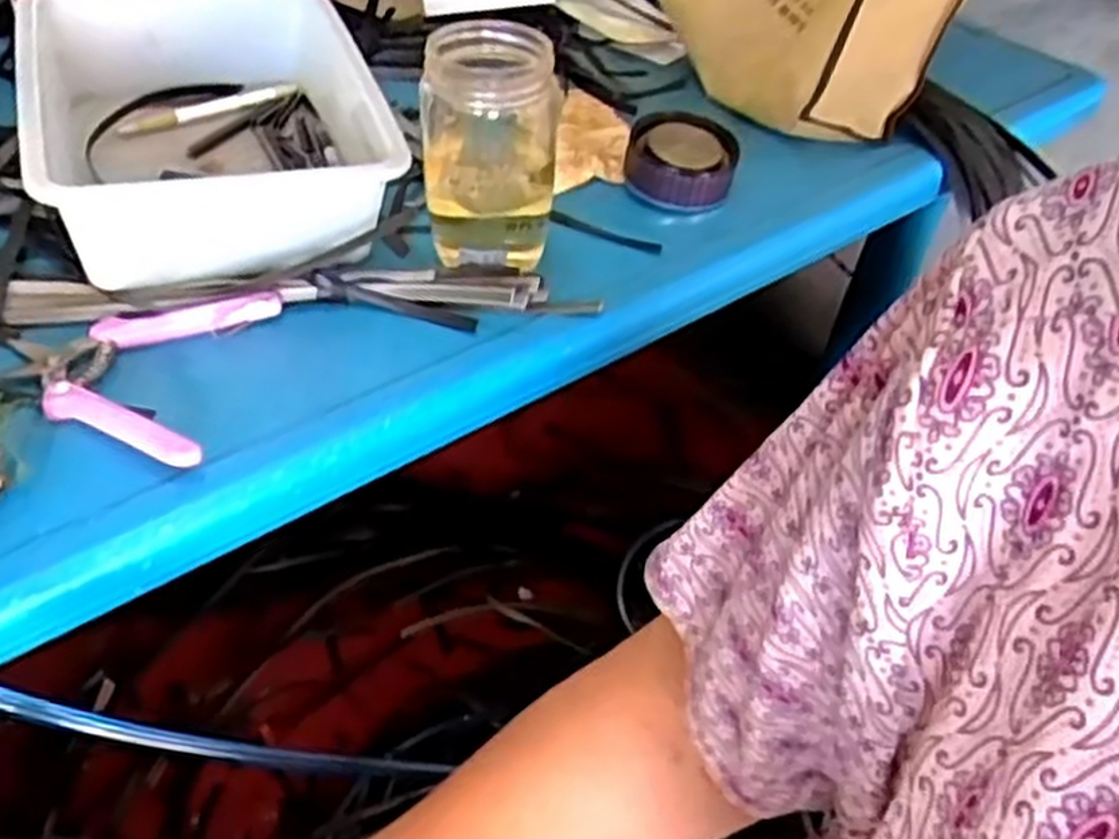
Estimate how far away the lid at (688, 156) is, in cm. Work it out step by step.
Edges: (623, 163), (738, 163)
True size ≈ 8.0 cm
Size in pixels = 738 - 623 = 115 px
Focal length ≈ 1010 px
Depth = focal length * true size / size in pixels = 1010 * 8.0 / 115 = 70.3 cm
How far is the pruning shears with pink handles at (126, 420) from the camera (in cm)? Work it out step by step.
Edges: (267, 291), (172, 469)
True size ≈ 10.5 cm
Size in pixels = sqrt((267 - 172)^2 + (469 - 291)^2) = 202 px
Depth = focal length * true size / size in pixels = 1010 * 10.5 / 202 = 52.5 cm
